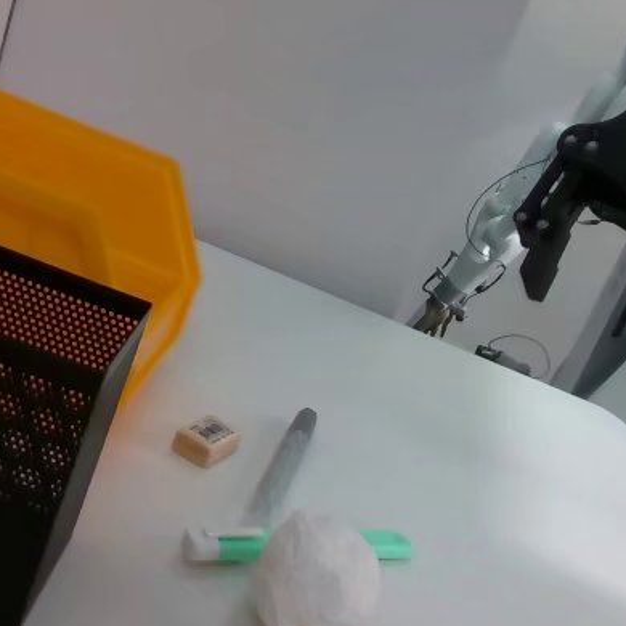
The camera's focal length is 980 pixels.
I'd like to know the width of the eraser at (209, 439). Report lengths in m.
0.031 m

Who's farther from the camera here, the pen holder at (4, 353) or the eraser at (209, 439)?
A. the eraser
B. the pen holder
A

what is distance between the eraser at (209, 439) and the pen holder at (4, 353)
A. 0.432 m
B. 0.204 m
C. 0.097 m
B

